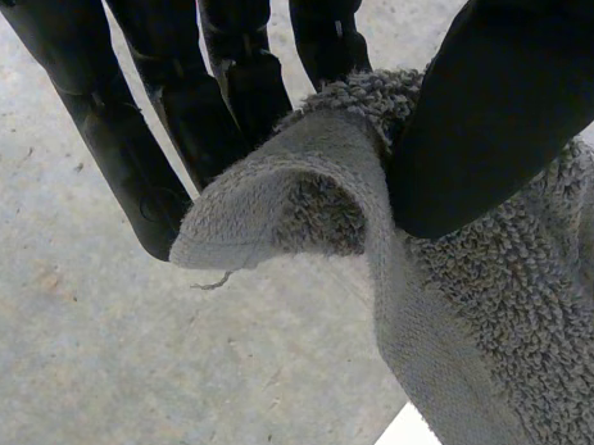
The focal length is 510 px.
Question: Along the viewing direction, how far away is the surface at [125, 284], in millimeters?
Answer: around 590mm

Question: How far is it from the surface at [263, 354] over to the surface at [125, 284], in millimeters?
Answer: around 183mm

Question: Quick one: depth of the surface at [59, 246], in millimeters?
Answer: around 589mm

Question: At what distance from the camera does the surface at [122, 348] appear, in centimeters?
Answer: around 57.3cm

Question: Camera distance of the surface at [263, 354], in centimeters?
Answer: around 59.6cm

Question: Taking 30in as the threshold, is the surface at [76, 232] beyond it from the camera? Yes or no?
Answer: no

